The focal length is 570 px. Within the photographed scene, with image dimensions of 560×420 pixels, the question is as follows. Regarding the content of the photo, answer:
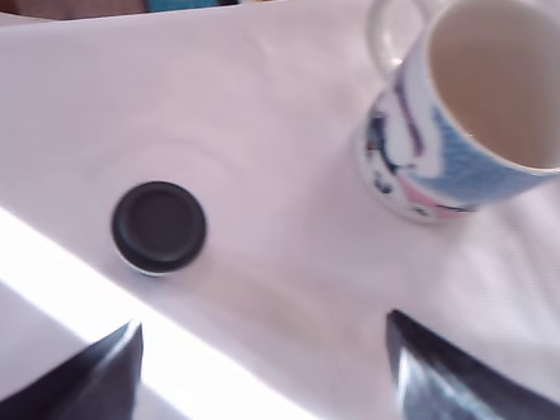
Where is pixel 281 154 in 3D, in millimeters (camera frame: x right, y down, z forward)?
(1, -28, 290)

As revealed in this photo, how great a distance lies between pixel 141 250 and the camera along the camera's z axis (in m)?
0.216

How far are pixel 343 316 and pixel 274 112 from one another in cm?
10.8

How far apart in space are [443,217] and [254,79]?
0.118 metres

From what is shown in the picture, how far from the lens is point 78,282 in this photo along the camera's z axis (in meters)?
0.239

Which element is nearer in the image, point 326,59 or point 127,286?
point 127,286

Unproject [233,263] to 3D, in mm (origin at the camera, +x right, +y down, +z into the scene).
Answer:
(-22, 25, 264)

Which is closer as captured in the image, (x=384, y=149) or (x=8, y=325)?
(x=8, y=325)

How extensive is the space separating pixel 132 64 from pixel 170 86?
0.072 ft

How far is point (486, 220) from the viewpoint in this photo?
31.5 cm

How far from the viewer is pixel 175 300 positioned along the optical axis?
0.251 metres

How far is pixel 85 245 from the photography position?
0.245 meters

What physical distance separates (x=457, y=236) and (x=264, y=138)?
0.368 feet

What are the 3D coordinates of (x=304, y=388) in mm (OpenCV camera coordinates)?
(10, 79, 258)

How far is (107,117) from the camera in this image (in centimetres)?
26.7

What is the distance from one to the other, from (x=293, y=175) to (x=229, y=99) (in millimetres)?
51

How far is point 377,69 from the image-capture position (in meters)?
0.322

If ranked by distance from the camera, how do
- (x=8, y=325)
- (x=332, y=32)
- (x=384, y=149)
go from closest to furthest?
(x=8, y=325) < (x=384, y=149) < (x=332, y=32)

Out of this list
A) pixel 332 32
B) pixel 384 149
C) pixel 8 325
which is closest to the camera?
pixel 8 325

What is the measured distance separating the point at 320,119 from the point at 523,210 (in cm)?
12.2

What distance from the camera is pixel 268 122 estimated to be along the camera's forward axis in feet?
0.965

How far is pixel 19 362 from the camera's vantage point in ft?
0.735

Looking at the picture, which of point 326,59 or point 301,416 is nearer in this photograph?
point 301,416
